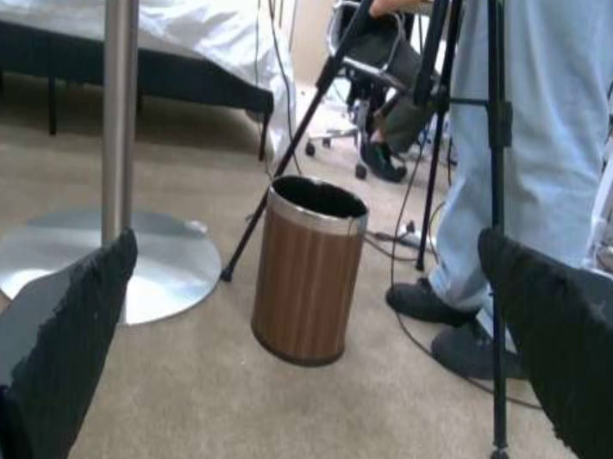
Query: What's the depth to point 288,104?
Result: The camera is 2.17 meters from point 288,104.
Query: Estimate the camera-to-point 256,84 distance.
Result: The depth is 2.16 meters.
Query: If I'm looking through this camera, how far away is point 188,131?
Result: Roughly 2.41 meters.
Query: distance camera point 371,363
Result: About 1.00 meters from the camera.
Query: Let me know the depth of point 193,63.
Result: 2.07 meters or so.
